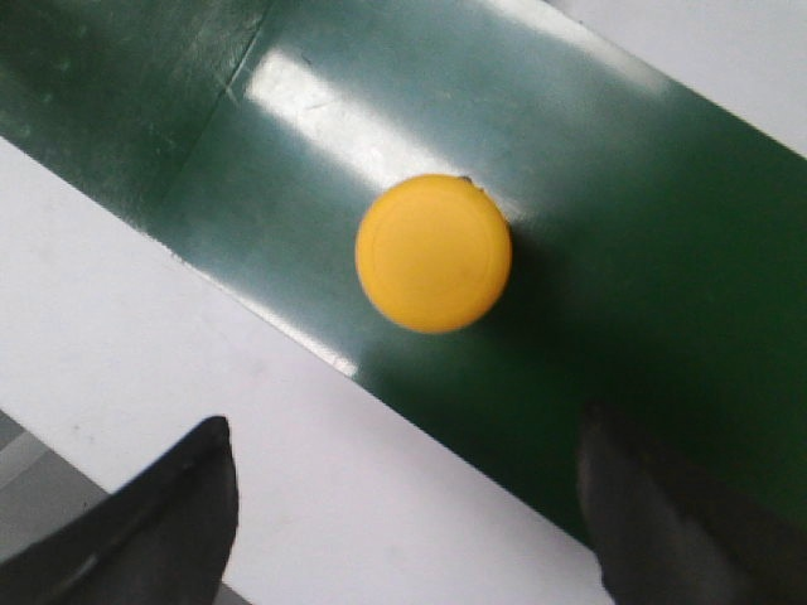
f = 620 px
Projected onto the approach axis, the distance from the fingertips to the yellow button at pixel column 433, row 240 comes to 1.7 inches.
